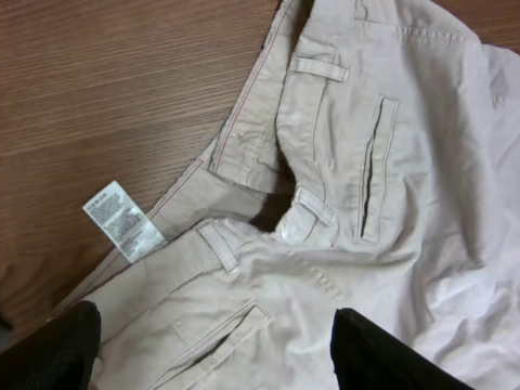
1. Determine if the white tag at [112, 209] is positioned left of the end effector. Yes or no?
yes
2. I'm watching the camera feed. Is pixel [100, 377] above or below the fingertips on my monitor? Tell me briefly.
In the photo, pixel [100, 377] is below the fingertips.
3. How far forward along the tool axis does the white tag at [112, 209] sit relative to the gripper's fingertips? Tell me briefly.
Approximately 20.3 cm.
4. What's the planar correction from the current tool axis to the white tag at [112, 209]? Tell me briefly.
Go 9.4 cm left and 7.5 cm down.
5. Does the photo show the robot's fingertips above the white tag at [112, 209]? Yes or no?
No.
